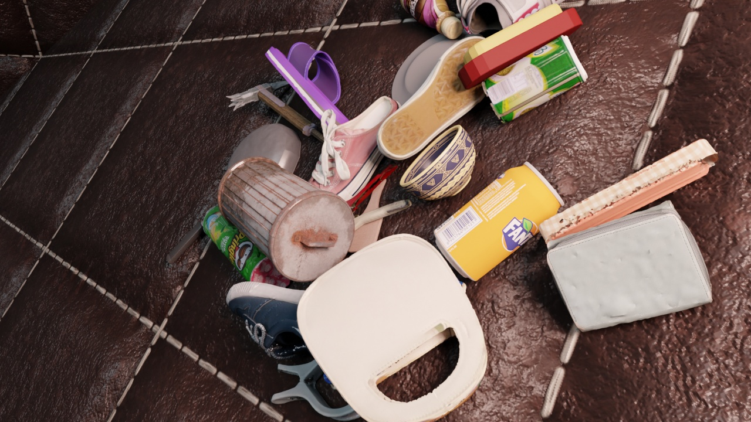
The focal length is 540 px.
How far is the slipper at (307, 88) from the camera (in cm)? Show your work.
Edge pixels: (274, 47), (339, 123)
True span across the view ≈ 18.4 cm
Span in pixels = sqrt((339 - 274)^2 + (123 - 47)^2) = 100 px
Distance = focal length * true span / span in pixels = 540 * 18.4 / 100 = 99.4 cm
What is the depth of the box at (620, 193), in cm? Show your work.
Edge pixels: (544, 239), (714, 150)
True span across the view ≈ 20.4 cm
Span in pixels = sqrt((714 - 544)^2 + (239 - 150)^2) = 192 px
Distance = focal length * true span / span in pixels = 540 * 20.4 / 192 = 57.4 cm
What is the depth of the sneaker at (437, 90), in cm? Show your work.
Edge pixels: (484, 38), (383, 154)
True span across the view ≈ 23.1 cm
Span in pixels = sqrt((484 - 383)^2 + (154 - 38)^2) = 154 px
Distance = focal length * true span / span in pixels = 540 * 23.1 / 154 = 81.0 cm
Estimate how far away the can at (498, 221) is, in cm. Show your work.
Edge pixels: (448, 261), (547, 180)
True span across the view ≈ 15.2 cm
Span in pixels = sqrt((547 - 448)^2 + (261 - 180)^2) = 128 px
Distance = focal length * true span / span in pixels = 540 * 15.2 / 128 = 64.1 cm
